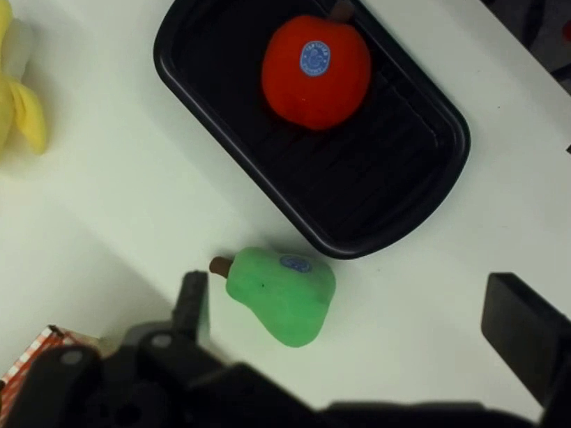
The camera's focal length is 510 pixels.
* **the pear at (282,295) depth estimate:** 365 millimeters.
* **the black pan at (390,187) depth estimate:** 428 millimeters.
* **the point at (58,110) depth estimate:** 405 millimeters.
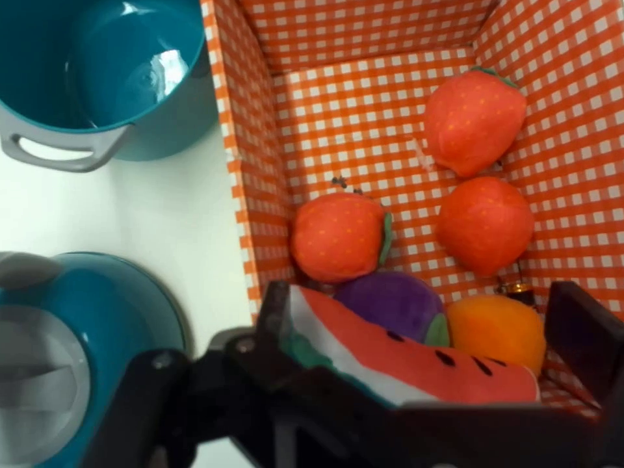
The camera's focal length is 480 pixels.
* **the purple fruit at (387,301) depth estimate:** 225 millimeters.
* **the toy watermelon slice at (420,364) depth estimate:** 165 millimeters.
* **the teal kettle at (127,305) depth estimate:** 251 millimeters.
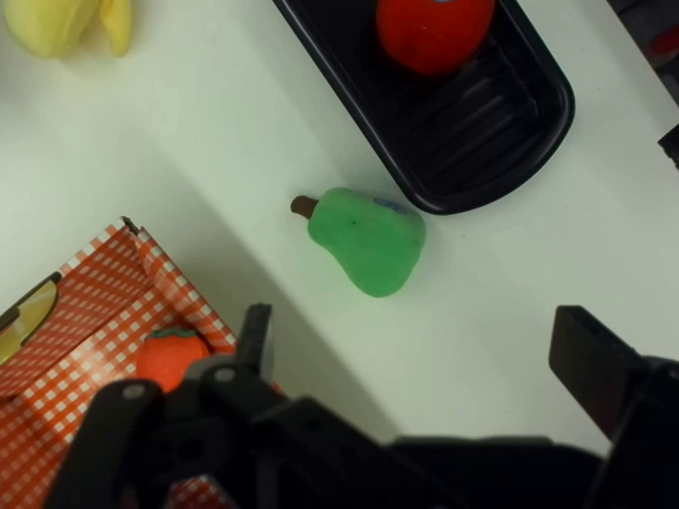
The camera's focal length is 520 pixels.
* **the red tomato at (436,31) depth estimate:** 343 millimeters.
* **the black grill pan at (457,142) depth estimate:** 409 millimeters.
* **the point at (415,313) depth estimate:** 407 millimeters.
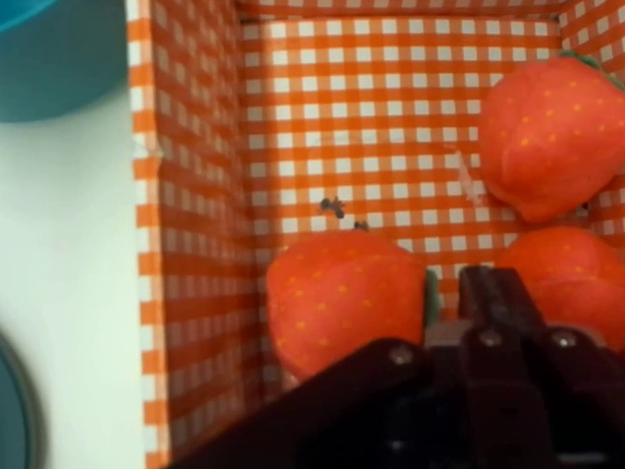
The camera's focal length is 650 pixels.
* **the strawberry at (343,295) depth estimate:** 189 millimeters.
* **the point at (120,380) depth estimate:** 237 millimeters.
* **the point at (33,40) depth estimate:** 178 millimeters.
